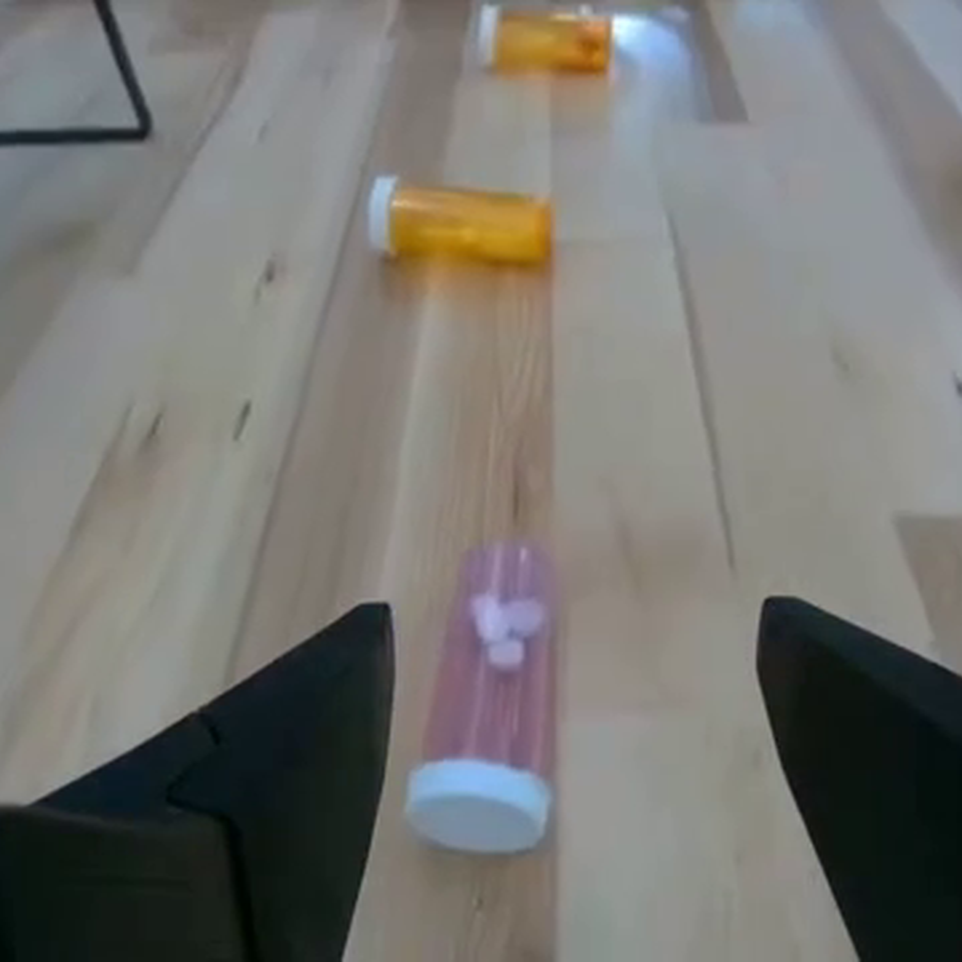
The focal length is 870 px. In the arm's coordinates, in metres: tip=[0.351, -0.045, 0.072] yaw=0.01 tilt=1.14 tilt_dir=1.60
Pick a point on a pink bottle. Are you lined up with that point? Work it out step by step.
Pink bottle: pixel (476, 811)
Going straight down, the gripper lands at: (563, 886)
Offset right in the picture ≈ -0.016 m
Offset up in the picture ≈ 0.006 m
Picture right, in the arm's axes = (cos(yaw), sin(yaw)) = (cos(0.01), sin(0.01)) = (1.000, 0.010)
Picture up, in the arm's axes = (-sin(yaw), cos(yaw)) = (-0.010, 1.000)
Move = offset right · picture right + offset up · picture up = -0.016 · (1.000, 0.010) + 0.006 · (-0.010, 1.000) = (-0.016, 0.006) m
New position = tip + move = (0.351, -0.045) + (-0.016, 0.006) = (0.335, -0.039) m
Distance to move = √((-0.016)² + 0.006²) = 0.017 m
Lined up (within 0.02 m)? 0.017 < 0.02, so yes
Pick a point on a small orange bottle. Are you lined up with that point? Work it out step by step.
Small orange bottle: pixel (452, 223)
Going straight down, the gripper lands at: (563, 886)
Offset right in the picture ≈ -0.028 m
Offset up in the picture ≈ 0.217 m
Picture right, in the arm's axes = (cos(yaw), sin(yaw)) = (cos(0.01), sin(0.01)) = (1.000, 0.010)
Picture up, in the arm's axes = (-sin(yaw), cos(yaw)) = (-0.010, 1.000)
Move = offset right · picture right + offset up · picture up = -0.028 · (1.000, 0.010) + 0.217 · (-0.010, 1.000) = (-0.030, 0.217) m
New position = tip + move = (0.351, -0.045) + (-0.030, 0.217) = (0.321, 0.172) m
Distance to move = √((-0.030)² + 0.217²) = 0.219 m
Lined up (within 0.02 m)? 0.219 ≥ 0.02, so no
